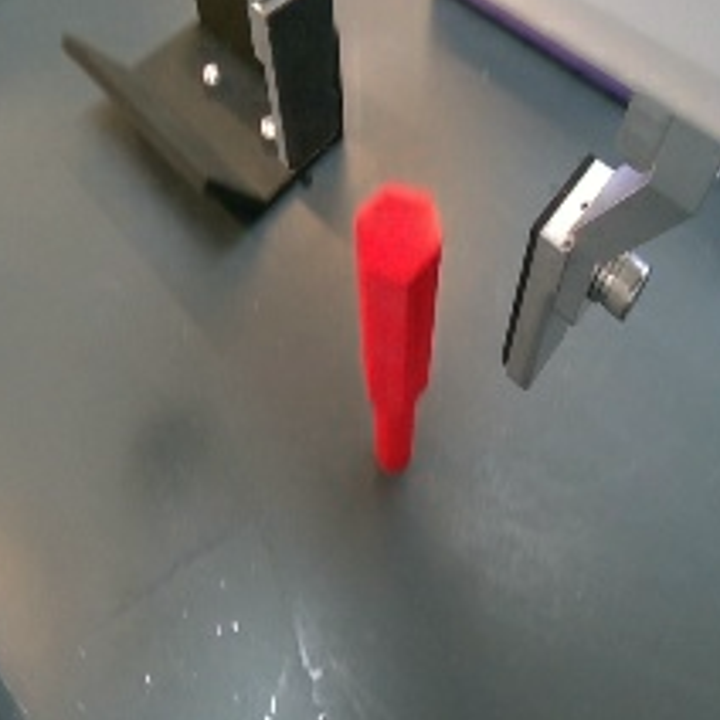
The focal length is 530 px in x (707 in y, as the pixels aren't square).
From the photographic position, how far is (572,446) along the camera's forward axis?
0.697 feet

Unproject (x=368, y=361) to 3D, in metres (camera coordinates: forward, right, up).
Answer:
(0.159, 0.003, 0.000)

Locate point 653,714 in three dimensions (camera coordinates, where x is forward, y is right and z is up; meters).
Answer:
(0.174, 0.098, -0.089)

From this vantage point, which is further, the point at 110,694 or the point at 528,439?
the point at 528,439

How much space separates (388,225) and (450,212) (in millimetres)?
143

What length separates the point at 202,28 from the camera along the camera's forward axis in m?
0.32

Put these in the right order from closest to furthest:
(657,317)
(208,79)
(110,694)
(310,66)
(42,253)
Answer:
(310,66), (110,694), (657,317), (42,253), (208,79)

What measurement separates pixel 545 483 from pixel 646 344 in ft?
0.24

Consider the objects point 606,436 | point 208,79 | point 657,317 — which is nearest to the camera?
point 606,436

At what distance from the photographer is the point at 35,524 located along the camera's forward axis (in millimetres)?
210

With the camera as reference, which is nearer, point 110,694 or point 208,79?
point 110,694

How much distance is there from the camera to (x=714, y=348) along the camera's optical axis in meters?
0.23

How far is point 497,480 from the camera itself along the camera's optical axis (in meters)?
0.21

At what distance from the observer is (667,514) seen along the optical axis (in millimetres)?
200

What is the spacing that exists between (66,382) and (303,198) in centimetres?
12.7

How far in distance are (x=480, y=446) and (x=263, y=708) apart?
4.24 inches

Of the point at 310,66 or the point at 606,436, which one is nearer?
the point at 310,66

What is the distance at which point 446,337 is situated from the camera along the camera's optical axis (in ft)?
0.77

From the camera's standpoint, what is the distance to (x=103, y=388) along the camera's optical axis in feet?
0.76

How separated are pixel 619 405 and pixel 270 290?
0.16 meters

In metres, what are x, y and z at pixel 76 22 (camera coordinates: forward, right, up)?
(0.341, -0.182, 0.164)

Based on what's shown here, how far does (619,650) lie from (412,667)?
0.07 metres

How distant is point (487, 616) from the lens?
0.620ft
